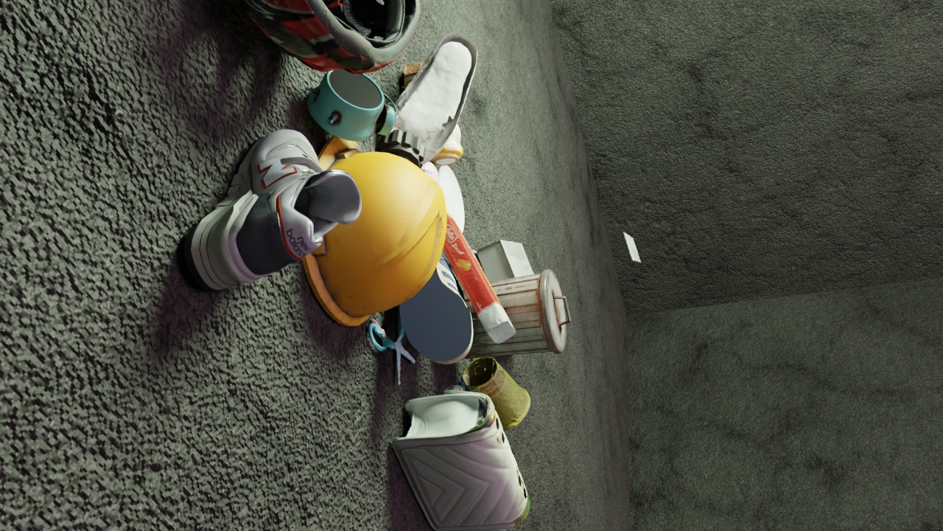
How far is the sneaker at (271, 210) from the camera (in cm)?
64.9
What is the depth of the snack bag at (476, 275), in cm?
98.8
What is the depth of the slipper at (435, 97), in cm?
102.6
